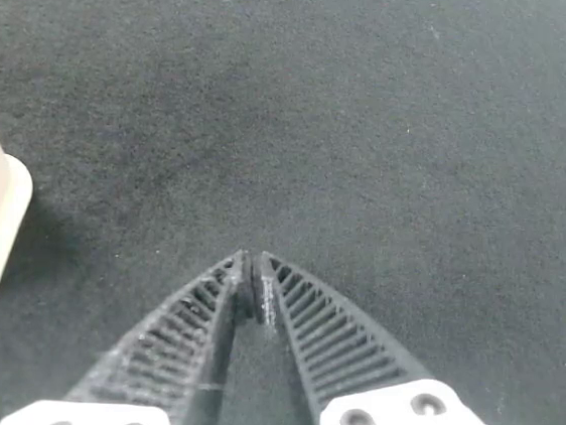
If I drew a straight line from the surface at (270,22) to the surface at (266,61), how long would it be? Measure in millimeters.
Around 31 mm.
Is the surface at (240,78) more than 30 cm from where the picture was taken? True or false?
False.
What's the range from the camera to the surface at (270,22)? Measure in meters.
Maybe 0.261 m.
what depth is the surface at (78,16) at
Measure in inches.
Somewhere near 9.3 in.
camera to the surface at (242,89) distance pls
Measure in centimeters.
That's 23.6 cm.
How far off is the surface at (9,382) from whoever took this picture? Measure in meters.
0.159 m or so.
